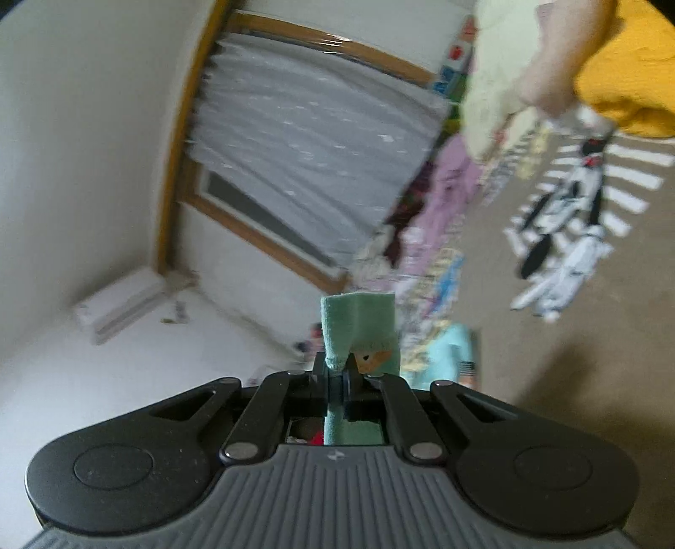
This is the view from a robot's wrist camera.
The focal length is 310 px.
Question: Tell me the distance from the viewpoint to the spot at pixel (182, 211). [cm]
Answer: 238.3 cm

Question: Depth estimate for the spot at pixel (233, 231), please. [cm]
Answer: 223.6 cm

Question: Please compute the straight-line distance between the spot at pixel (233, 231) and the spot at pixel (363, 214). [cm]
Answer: 105.3 cm

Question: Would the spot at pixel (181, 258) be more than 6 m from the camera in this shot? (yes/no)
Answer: no

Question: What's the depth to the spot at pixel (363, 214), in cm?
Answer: 172.0 cm

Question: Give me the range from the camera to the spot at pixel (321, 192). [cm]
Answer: 176.7 cm

